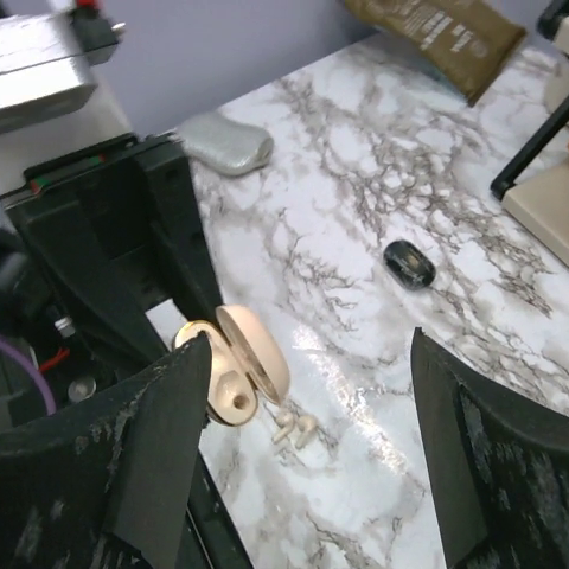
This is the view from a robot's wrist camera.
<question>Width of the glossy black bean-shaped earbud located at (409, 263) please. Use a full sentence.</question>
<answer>To fit around the glossy black bean-shaped earbud located at (409, 263), the fingers should spread 3.9 cm.</answer>
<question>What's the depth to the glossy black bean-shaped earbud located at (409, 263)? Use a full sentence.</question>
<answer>The distance from the camera to the glossy black bean-shaped earbud located at (409, 263) comes out to 51.3 cm.</answer>
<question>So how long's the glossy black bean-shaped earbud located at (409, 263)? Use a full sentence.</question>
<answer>The longest side of the glossy black bean-shaped earbud located at (409, 263) is approximately 6.5 cm.</answer>
